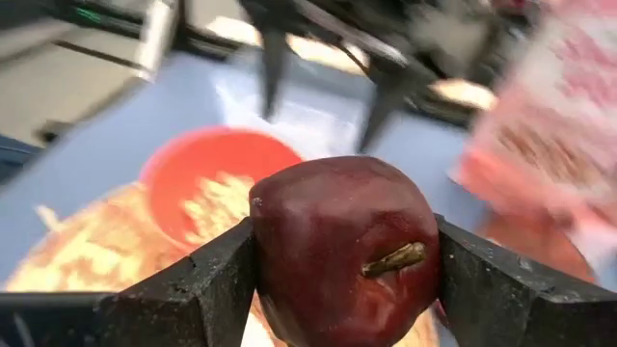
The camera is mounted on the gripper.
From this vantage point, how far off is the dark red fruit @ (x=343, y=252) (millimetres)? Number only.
78

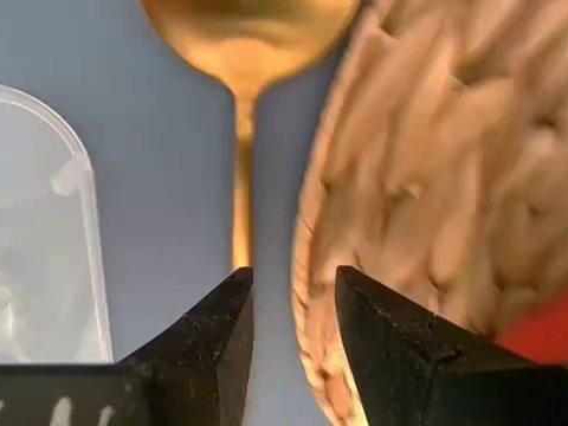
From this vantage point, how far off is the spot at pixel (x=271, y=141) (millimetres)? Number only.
111

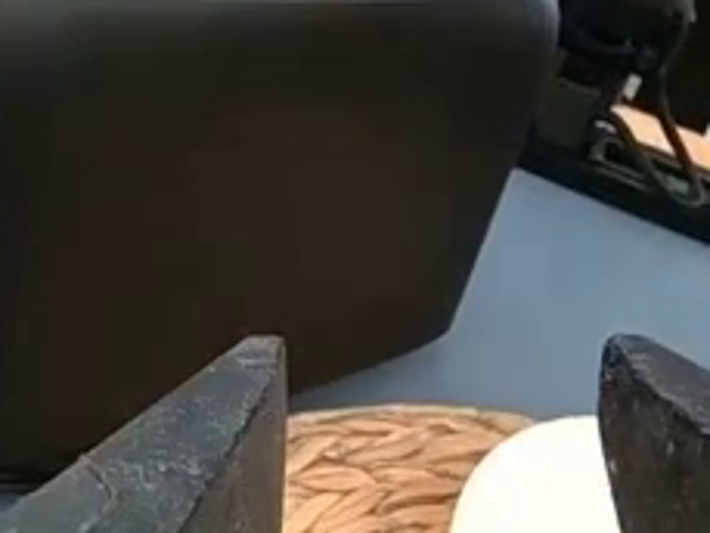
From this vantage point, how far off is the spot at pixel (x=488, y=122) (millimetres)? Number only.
371

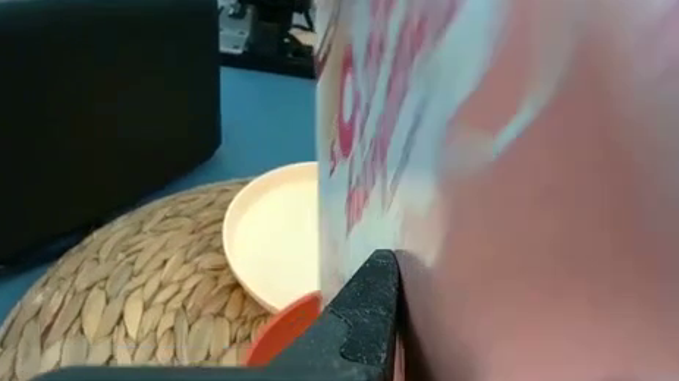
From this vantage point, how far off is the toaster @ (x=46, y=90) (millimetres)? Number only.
292

